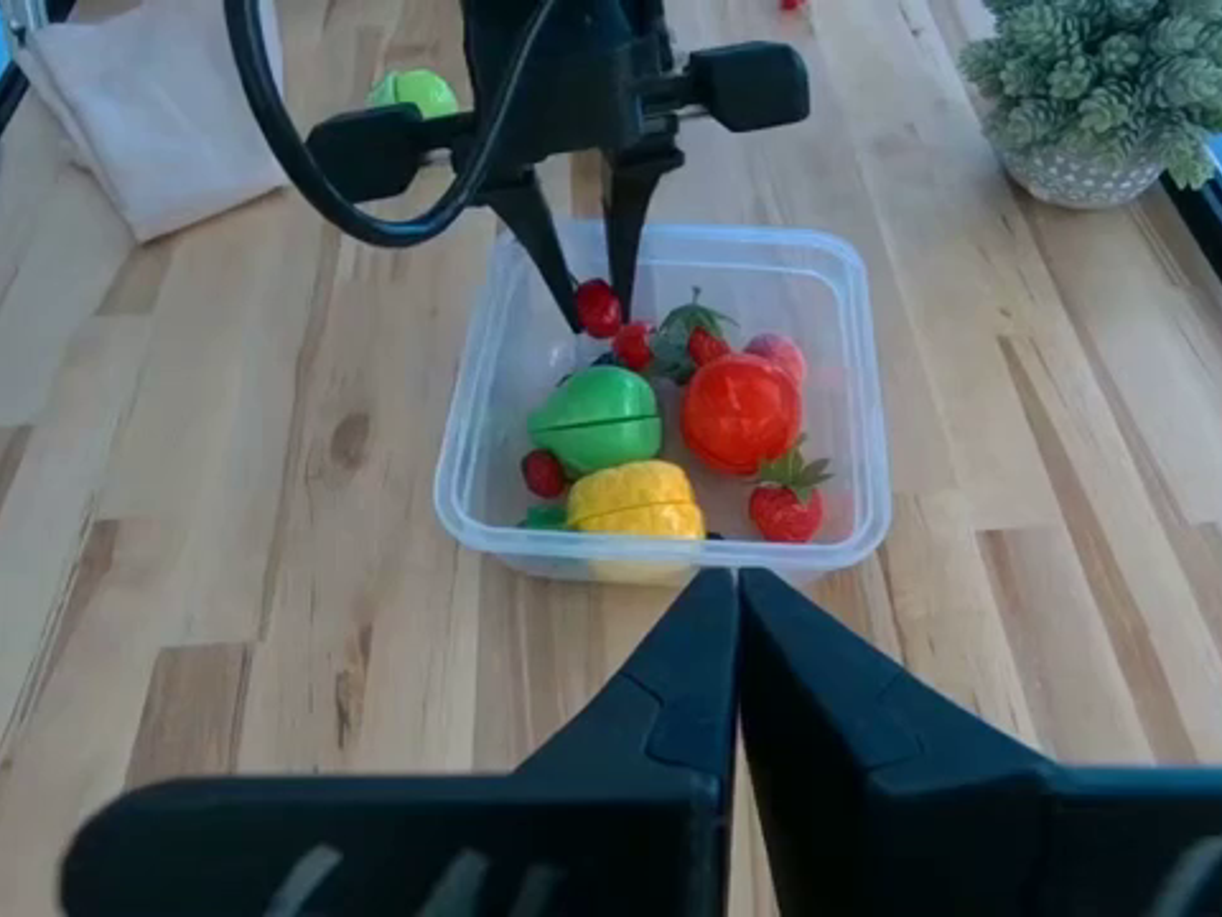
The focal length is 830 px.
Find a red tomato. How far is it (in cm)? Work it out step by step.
Position in the image: (742, 403)
Opposite edges: (730, 473), (753, 355)
Size in pixels = sqrt((753 - 730)**2 + (473 - 355)**2) = 120 px
Actual size ~ 5.3 cm
Distance from the camera = focal length * actual size / size in pixels = 830 * 5.3 / 120 = 36.7 cm
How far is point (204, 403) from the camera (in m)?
0.408
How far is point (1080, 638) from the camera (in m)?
0.345
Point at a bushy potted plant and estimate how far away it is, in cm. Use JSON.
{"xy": [1116, 77], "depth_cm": 40.2}
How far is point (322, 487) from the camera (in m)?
0.383
